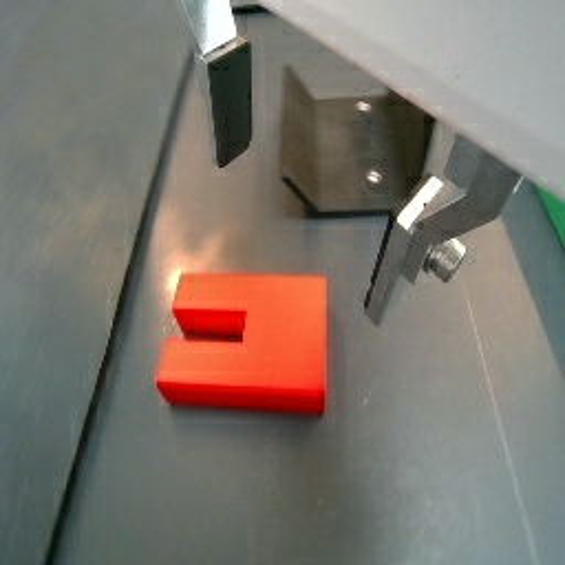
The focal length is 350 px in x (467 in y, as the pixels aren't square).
Prompt: Is the surface at (274, 343) nearer the camera than the surface at (314, 160), or is it the reverse?
Response: surface at (274, 343)

Prompt: What's the depth of the surface at (413, 276) in this frame, in centimetres? Leave out the unit.
Response: 11.5

Prompt: Out of the surface at (380, 135) and the surface at (49, 113), which one is the farther away?
Response: surface at (380, 135)

